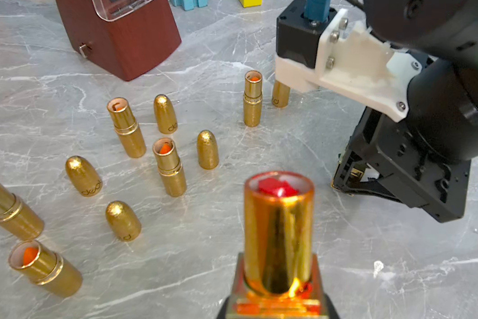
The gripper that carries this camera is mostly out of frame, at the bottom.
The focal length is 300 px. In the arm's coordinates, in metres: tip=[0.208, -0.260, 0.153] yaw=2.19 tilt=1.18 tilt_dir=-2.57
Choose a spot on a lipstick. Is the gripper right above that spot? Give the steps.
Lipstick: at (279, 239)
Where the gripper would land: (279, 309)
Offset right in the picture ≈ -0.004 m
Offset up in the picture ≈ 0.004 m
Picture right, in the arm's axes = (cos(yaw), sin(yaw)) = (cos(2.19), sin(2.19)) = (-0.580, 0.814)
Picture up, in the arm's axes = (-sin(yaw), cos(yaw)) = (-0.814, -0.580)
Move = offset right × picture right + offset up × picture up = -0.004 × (-0.580, 0.814) + 0.004 × (-0.814, -0.580) = (-0.001, -0.006) m
Goal = tip + move = (0.208, -0.260) + (-0.001, -0.006) = (0.207, -0.266) m
Distance to move = √((-0.001)² + (-0.006)²) = 0.006 m
Lined up (within 0.02 m)? 0.006 < 0.02, so yes
